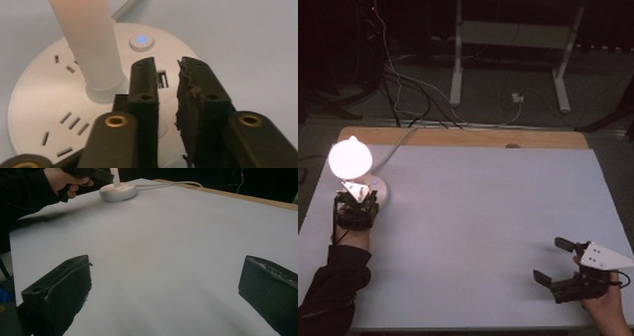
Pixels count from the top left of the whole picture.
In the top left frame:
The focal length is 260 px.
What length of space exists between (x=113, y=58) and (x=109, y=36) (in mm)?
14

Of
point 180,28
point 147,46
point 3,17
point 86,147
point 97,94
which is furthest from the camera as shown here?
point 3,17

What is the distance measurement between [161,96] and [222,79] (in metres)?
0.066

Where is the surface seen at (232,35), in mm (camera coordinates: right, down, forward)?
(68, -40, 215)

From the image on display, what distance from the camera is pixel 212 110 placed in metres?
0.078

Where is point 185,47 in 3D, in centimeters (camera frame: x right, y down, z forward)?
(2.4, -2.4, 16.9)

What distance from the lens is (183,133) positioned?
0.099 m

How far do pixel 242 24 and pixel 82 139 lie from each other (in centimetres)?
16.3

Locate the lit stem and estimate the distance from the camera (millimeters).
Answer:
(73,4), 98 millimeters

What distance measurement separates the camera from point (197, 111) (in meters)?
0.082

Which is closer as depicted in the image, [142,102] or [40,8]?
[142,102]

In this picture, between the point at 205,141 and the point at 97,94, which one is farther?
the point at 97,94

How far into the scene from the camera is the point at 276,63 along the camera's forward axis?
7.65 inches

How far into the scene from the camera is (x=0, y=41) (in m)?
0.231

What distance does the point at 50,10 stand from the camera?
0.253 m

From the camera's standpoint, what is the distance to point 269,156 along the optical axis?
6.0 centimetres

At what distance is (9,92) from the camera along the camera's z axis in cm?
19.7

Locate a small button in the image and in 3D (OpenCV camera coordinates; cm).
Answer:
(141, 40), at (-0.5, -2.9, 17.3)

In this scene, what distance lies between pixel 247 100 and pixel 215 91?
0.348 feet
